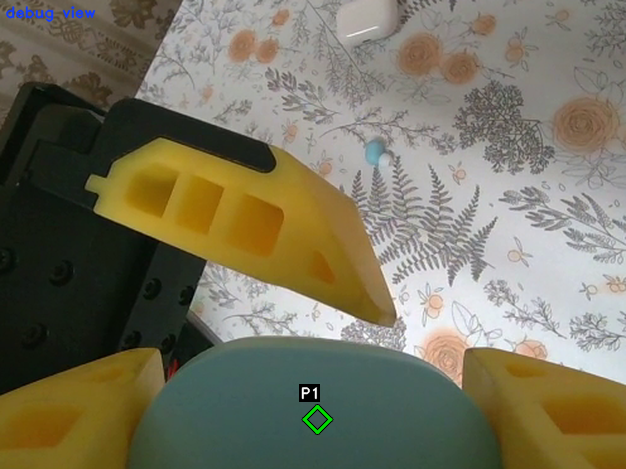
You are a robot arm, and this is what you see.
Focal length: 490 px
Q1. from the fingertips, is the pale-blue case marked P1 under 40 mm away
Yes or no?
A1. yes

